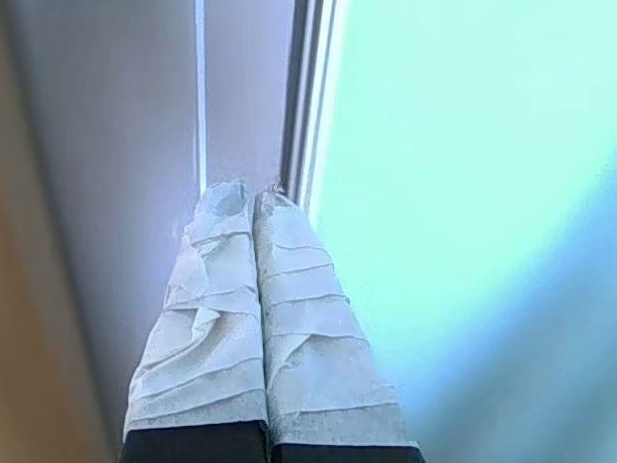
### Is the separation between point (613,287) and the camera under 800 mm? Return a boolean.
true

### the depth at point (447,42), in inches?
around 14.5 in

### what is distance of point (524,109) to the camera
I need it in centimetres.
around 40.5 cm

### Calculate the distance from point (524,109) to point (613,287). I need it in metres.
around 0.192 m

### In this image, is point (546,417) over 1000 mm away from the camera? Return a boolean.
false

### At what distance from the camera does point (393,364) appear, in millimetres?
around 595 mm

